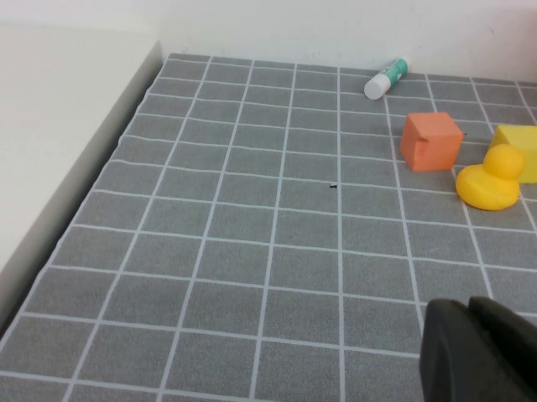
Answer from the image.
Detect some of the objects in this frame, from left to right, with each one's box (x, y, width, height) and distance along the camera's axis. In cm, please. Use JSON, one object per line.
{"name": "green and white tube", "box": [364, 56, 46, 44], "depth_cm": 52.9}
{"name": "orange block", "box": [399, 112, 64, 60], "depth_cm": 42.1}
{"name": "yellow rubber duck", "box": [456, 144, 68, 67], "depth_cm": 39.3}
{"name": "yellow block", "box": [489, 126, 48, 57], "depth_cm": 41.4}

